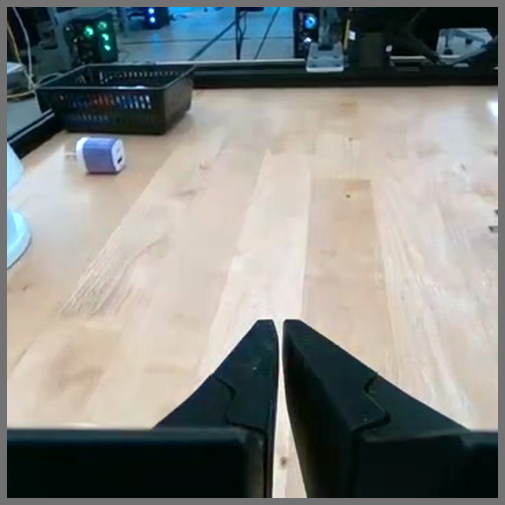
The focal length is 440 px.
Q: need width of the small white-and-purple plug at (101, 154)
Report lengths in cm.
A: 4.4
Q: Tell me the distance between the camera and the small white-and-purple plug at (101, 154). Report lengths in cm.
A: 39.1
